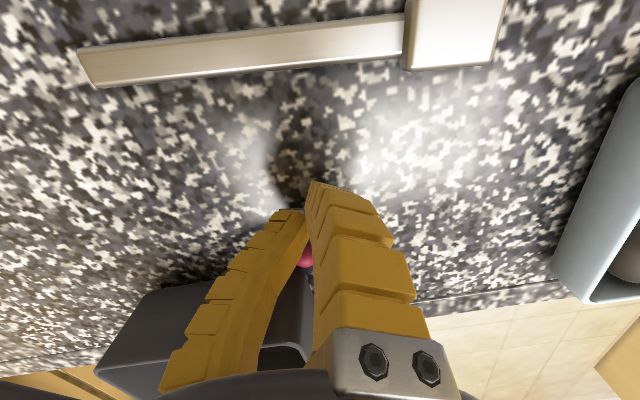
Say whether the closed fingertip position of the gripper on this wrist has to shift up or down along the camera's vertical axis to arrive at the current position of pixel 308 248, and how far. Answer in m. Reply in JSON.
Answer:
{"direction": "down", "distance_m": 0.023}

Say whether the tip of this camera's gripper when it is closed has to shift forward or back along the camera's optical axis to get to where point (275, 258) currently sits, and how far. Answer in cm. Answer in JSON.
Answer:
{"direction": "back", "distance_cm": 3.2}

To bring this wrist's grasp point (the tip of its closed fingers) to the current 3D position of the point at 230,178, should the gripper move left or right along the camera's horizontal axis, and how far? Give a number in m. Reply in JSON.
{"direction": "left", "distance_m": 0.049}

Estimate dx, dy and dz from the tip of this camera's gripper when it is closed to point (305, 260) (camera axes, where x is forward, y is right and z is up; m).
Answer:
(0.014, -0.006, -0.030)

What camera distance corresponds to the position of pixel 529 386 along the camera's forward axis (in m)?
2.63

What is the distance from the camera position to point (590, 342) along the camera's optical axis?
2.11 m

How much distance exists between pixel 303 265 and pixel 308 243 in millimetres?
15

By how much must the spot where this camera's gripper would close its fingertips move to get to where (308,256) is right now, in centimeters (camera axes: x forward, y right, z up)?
(1.5, -0.4, -2.8)

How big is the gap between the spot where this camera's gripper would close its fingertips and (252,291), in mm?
58

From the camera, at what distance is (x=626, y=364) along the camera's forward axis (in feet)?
6.78

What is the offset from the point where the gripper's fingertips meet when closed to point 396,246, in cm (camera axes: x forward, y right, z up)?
(3.1, 5.9, -2.4)

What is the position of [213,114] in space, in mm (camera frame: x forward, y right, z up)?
(120, -54, 43)

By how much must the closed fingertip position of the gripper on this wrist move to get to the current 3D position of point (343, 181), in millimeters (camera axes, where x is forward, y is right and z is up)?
(1, 17, 20)

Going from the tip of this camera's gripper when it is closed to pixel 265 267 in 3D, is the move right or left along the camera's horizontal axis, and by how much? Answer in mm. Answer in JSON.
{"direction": "left", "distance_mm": 21}

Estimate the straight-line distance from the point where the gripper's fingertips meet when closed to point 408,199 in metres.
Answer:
0.06

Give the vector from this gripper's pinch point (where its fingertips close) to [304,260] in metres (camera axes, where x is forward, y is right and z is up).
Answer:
(0.014, -0.007, -0.030)

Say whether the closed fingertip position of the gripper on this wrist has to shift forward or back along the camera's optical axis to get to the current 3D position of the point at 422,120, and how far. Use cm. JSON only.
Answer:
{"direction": "back", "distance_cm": 1.7}

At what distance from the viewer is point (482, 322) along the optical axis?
1.90 metres
